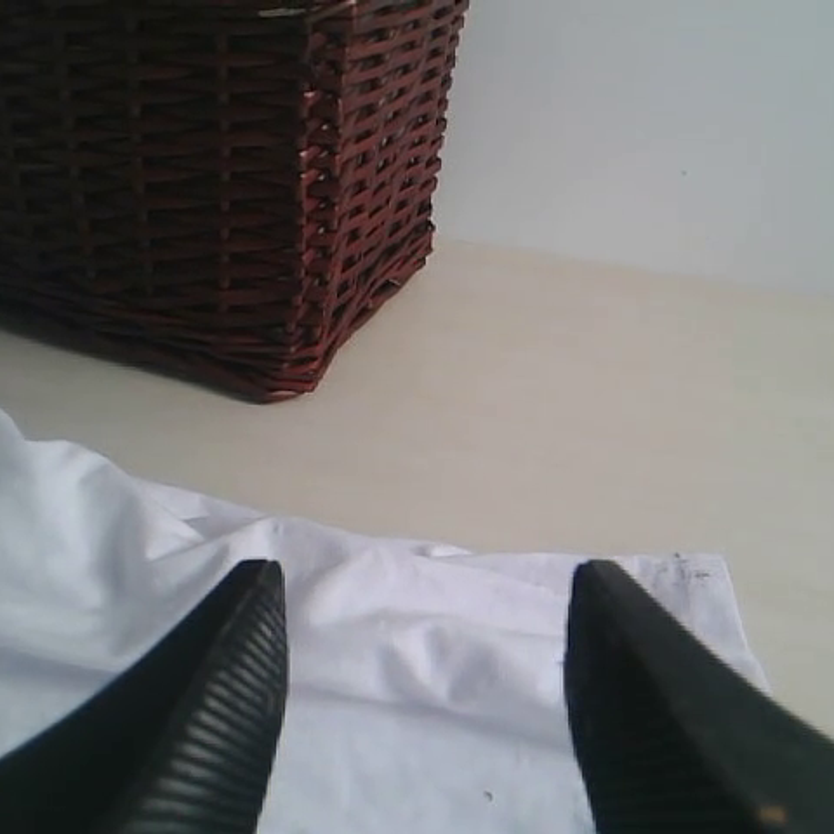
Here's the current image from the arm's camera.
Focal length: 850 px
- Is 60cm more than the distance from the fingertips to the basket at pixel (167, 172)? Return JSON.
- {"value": true}
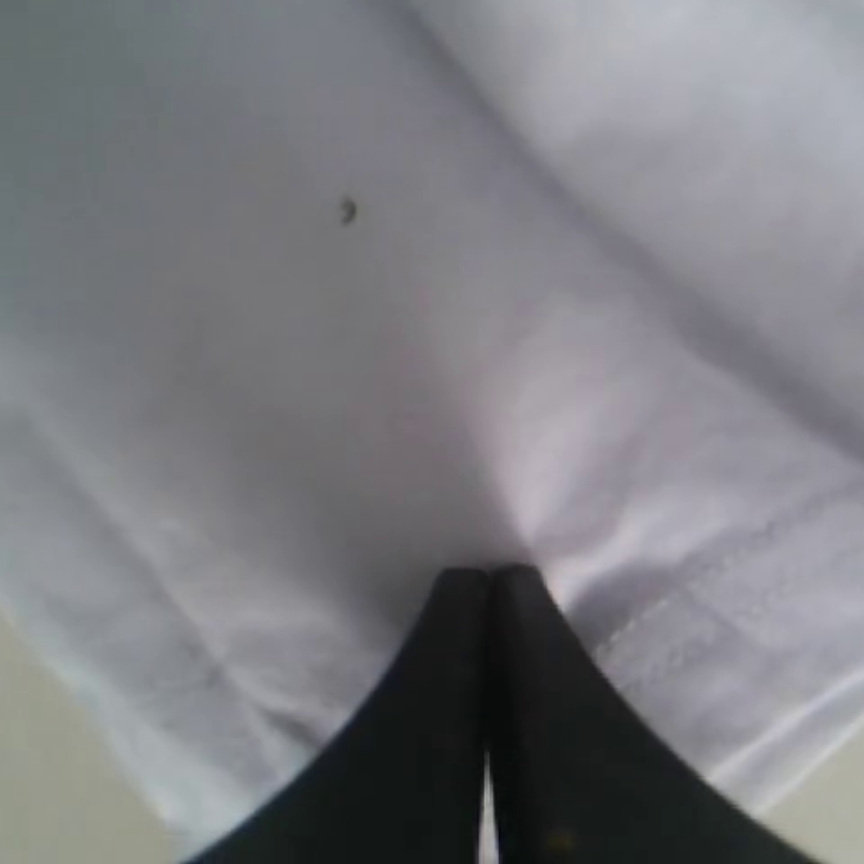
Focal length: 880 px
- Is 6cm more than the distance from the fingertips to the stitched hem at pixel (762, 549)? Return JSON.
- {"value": true}
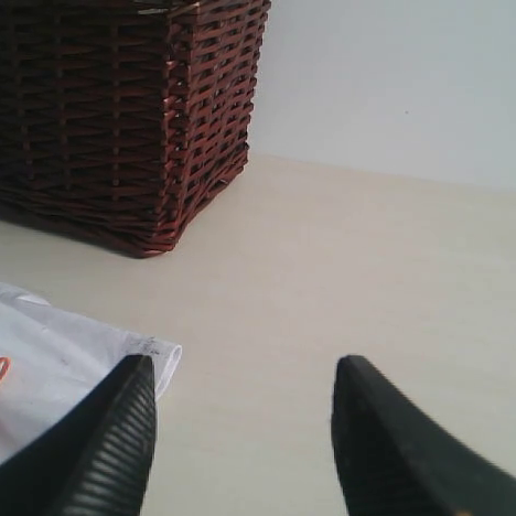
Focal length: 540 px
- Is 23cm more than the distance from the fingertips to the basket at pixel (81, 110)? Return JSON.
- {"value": false}
